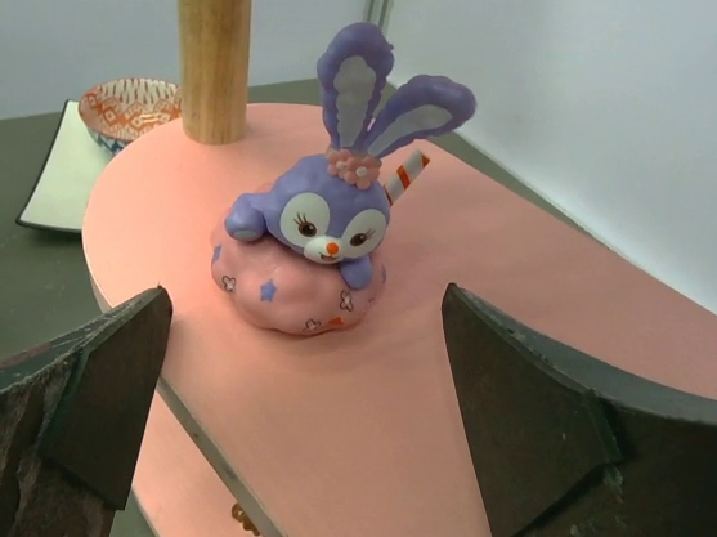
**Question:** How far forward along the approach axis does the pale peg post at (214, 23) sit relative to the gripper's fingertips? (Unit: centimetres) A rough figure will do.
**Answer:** It's 11 cm.

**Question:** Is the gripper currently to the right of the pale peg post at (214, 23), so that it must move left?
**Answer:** Yes

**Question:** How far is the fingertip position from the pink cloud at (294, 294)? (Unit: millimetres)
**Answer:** About 10 mm straight-line.

